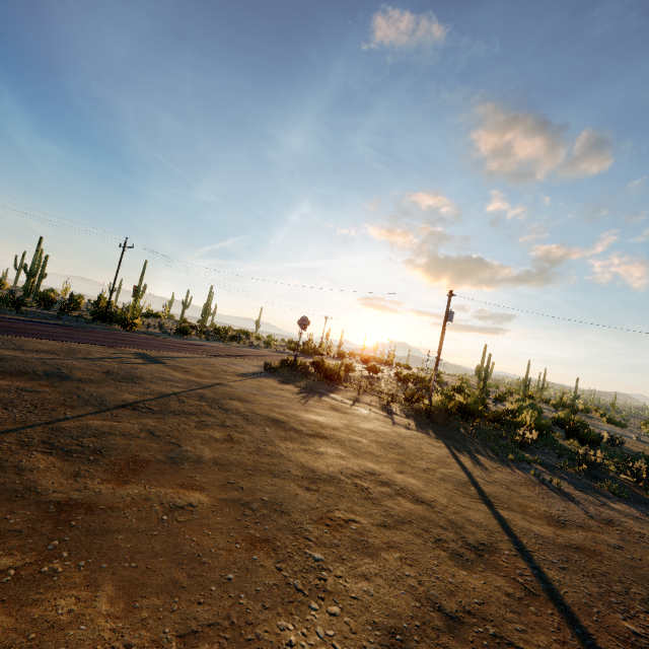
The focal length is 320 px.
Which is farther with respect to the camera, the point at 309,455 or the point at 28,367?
the point at 28,367

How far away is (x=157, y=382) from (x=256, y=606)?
1102 cm

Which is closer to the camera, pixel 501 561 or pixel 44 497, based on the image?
pixel 44 497

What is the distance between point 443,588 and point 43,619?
501cm

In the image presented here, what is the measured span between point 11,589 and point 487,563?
6.90 metres

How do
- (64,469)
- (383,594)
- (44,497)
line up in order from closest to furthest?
(383,594)
(44,497)
(64,469)

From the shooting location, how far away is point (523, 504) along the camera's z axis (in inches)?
364

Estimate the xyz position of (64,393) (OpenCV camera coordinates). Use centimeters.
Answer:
(-773, 207, 965)

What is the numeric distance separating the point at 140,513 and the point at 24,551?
4.55 ft

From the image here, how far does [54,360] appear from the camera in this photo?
12.6 m

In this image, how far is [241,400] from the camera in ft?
43.9

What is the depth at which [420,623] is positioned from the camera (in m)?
4.15

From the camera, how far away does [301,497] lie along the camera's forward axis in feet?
21.9

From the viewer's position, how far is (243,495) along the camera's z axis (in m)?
6.32

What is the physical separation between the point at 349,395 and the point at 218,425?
42.4 ft

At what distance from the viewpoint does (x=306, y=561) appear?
487 cm

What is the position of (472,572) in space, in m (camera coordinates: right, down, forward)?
(2.51, 4.21, 5.51)

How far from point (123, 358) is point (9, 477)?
38.7ft

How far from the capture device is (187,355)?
2253cm

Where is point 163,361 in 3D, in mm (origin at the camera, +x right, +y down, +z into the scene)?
(-8923, 2055, 18016)

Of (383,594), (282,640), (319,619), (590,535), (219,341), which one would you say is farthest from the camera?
(219,341)

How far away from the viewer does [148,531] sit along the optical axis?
15.6 feet

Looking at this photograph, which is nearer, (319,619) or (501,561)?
(319,619)
